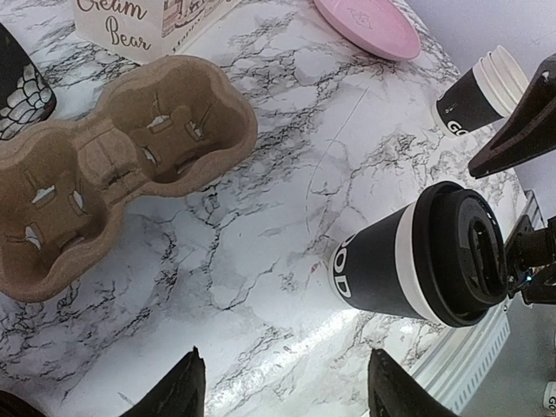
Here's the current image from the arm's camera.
does the gripper need to shift right to line up with the brown cardboard cup carrier seen at (170,125)
Answer:
no
does the gripper need to shift right to line up with the black lid seen at (460,265)
Answer:
yes
By how much should the gripper move forward to bring its tips level with the black lid seen at (460,265)?
Answer:
about 41 mm
Tool tip moves 300 mm along its heading. Still short of the brown cardboard cup carrier seen at (170,125) afterwards?
Answer:
no
